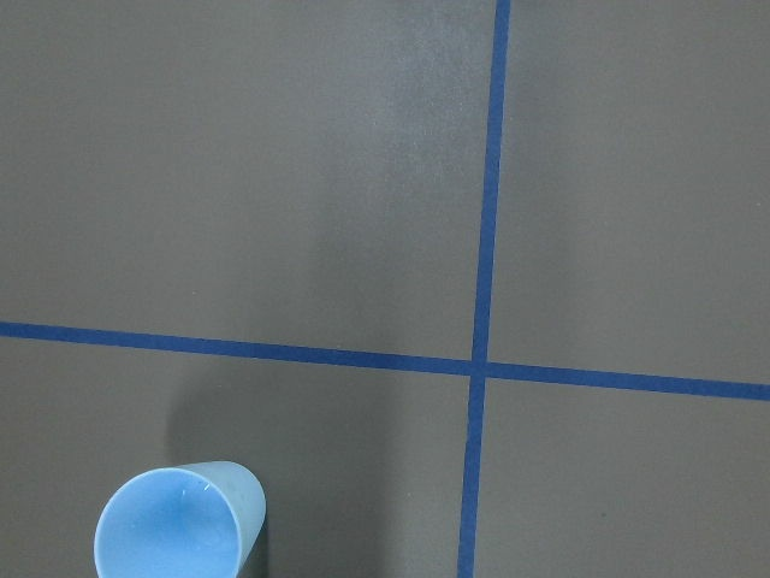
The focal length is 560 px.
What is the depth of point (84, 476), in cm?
36.9
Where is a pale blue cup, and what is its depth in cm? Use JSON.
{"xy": [183, 520], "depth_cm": 35.6}
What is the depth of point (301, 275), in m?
0.375
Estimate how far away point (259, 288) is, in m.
0.376
